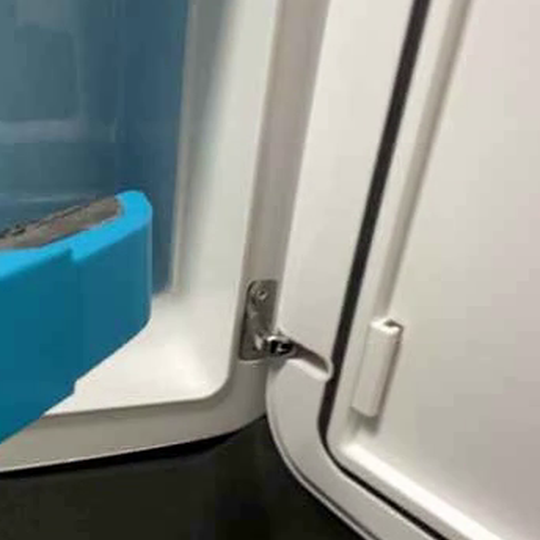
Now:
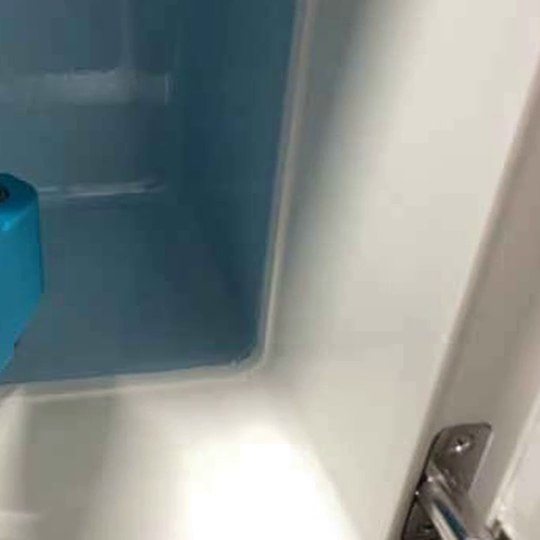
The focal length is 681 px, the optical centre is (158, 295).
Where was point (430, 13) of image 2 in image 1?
[231, 73]
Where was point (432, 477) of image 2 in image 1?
[251, 314]
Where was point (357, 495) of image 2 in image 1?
[217, 339]
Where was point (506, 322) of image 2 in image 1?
[271, 218]
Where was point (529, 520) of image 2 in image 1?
[289, 320]
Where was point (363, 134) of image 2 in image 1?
[211, 135]
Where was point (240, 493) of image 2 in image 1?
[154, 356]
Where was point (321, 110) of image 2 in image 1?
[194, 126]
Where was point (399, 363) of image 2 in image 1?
[230, 251]
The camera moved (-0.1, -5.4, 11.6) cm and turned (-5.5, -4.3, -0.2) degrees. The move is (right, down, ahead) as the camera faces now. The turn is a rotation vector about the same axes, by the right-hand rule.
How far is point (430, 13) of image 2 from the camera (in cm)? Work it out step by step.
Match in image 1: (231, 73)
Lens distortion: small
Without the rotation = (231, 73) rotated by (5.5, 4.3, 0.2) degrees = (288, -5)
Disparity in x = 288 - 430 = -142 px
Pixels from centre = 288 - 158 = 130 px
Depth = (focal length * move right - pixels from centre * move ahead) / disparity = (681 * (-0.1) - 130 * 11.6) / (-142) = (-68.1 - 1508) / (-142) = -1576.1 / (-142) = 11.1 cm
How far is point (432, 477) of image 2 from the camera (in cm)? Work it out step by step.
Match in image 1: (251, 314)
Lens distortion: small
Without the rotation = (251, 314) rotated by (5.5, 4.3, 0.2) degrees = (304, 249)
Disparity in y = 249 - 477 = -228 px
Pixels from centre = 249 - 295 = -46 px
Depth = (focal length * move down - pixels from centre * move ahead) / disparity = (681 * (-5.4) - (-46) * 11.6) / (-228) = (-3677.4 - (-533.6)) / (-228) = -3143.8 / (-228) = 13.8 cm
